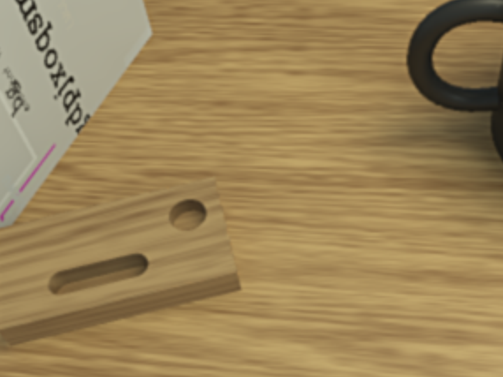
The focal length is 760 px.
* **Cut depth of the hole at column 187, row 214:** 8mm
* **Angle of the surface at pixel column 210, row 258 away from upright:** 90 deg
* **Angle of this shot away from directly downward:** 37 deg
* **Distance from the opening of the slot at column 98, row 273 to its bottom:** 10mm
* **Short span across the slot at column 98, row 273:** 11mm
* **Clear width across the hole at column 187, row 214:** 15mm
